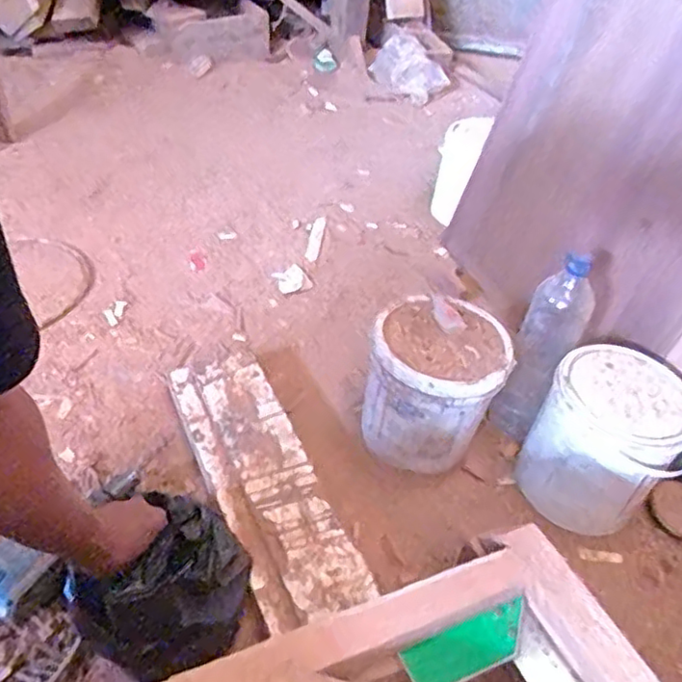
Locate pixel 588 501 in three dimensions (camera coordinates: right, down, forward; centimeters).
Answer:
(33.8, 22.0, 89.5)

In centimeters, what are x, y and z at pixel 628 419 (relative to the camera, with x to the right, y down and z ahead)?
(36.6, 10.0, 83.2)

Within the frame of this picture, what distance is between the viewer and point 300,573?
0.752 meters

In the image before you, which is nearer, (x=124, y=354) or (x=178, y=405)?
(x=178, y=405)

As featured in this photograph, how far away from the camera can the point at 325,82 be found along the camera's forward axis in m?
2.301

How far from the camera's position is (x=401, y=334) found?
2.900 feet

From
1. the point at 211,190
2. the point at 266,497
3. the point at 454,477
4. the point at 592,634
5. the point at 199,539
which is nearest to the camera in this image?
the point at 592,634

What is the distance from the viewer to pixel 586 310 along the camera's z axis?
881 mm

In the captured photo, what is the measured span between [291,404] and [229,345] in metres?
0.158

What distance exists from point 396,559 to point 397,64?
206.1 centimetres

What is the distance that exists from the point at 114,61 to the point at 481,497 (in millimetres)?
1944

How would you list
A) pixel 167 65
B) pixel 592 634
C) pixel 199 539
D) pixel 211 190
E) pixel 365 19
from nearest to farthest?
pixel 592 634, pixel 199 539, pixel 211 190, pixel 167 65, pixel 365 19

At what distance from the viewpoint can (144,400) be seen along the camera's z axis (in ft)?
3.307

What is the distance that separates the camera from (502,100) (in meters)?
2.189

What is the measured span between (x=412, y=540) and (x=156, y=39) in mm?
1890

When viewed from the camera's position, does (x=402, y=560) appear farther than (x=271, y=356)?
No

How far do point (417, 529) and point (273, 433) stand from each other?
0.235m

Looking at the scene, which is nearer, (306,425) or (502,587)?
(502,587)

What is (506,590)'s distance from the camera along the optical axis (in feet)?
1.752

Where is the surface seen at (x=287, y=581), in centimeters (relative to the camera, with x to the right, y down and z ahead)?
(-6.1, 27.4, 74.6)

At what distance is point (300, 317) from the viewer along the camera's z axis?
1.230 meters

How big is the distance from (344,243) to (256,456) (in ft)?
2.457

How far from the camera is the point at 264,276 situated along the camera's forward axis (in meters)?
1.316
